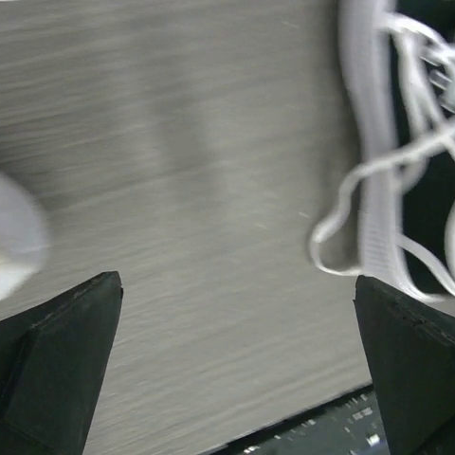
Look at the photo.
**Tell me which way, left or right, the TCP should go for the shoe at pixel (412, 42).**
right

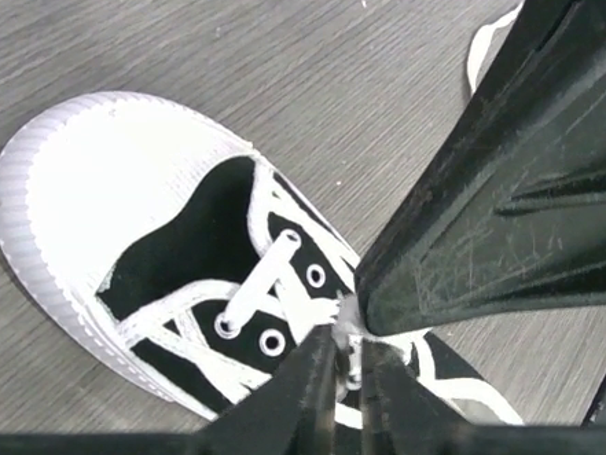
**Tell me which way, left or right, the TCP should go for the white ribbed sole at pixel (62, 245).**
left

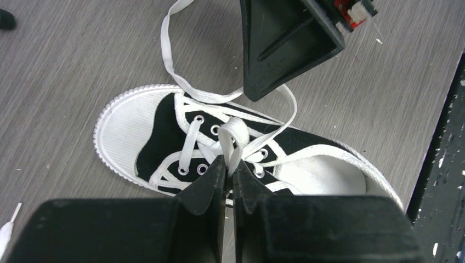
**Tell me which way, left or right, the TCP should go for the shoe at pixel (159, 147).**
left

